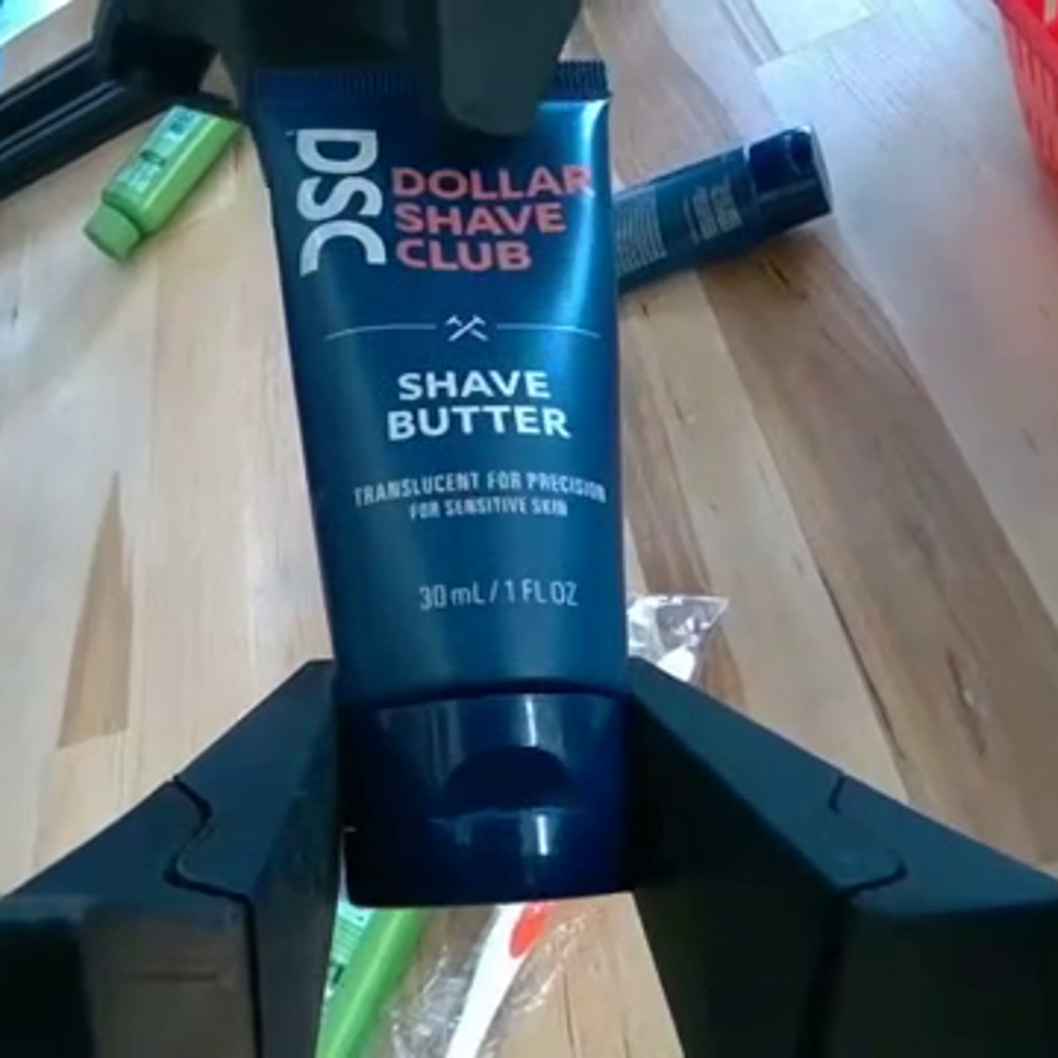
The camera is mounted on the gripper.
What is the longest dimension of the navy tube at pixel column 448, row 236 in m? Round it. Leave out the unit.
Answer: 0.08
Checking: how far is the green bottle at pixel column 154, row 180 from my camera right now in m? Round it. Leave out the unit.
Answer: 0.44
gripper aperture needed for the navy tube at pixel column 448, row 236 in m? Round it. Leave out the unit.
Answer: 0.03
